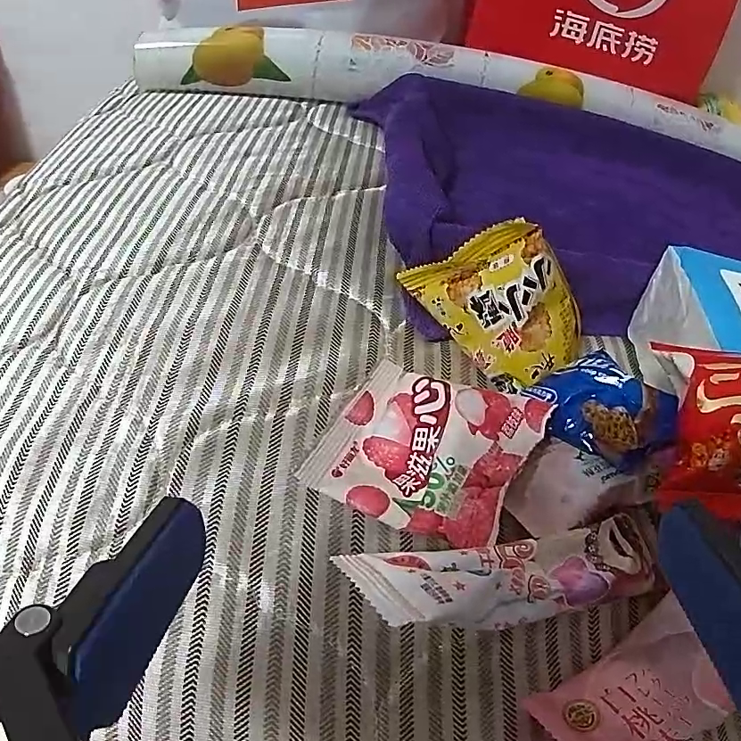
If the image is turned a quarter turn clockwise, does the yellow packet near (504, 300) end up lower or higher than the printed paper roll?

Lower

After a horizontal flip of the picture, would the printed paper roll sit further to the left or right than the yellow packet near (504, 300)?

Right

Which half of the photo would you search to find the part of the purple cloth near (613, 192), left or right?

Right

